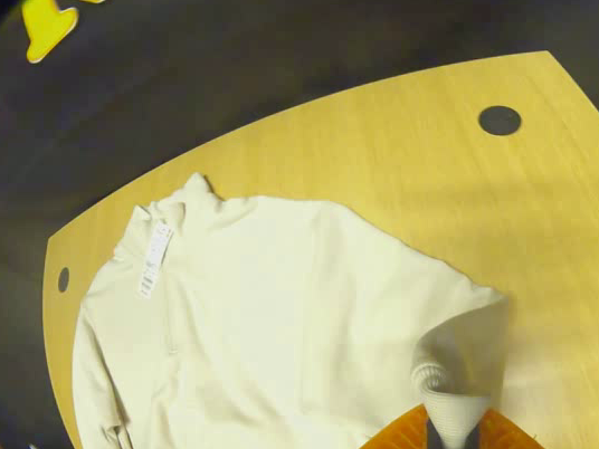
- does pixel 302,228 exceed 20 cm in distance from the camera
Reply YES or NO.
= YES
- how far away is pixel 327,1 from pixel 514,53
Use centimetres. Round it. Just the number.
= 30
- Distance from pixel 577,136 to pixel 352,17, in centimetres? Round it. Just the number.
= 34
- Give me the depth of pixel 327,1. Use centimetres. Round it. Just the number.
= 38
- Which of pixel 456,437 and pixel 577,136 is at the greater distance from the camera?
= pixel 577,136
- Looking at this photo, would you say pixel 514,53 is nearer to the camera than pixel 345,402? Reply YES or NO.
= NO
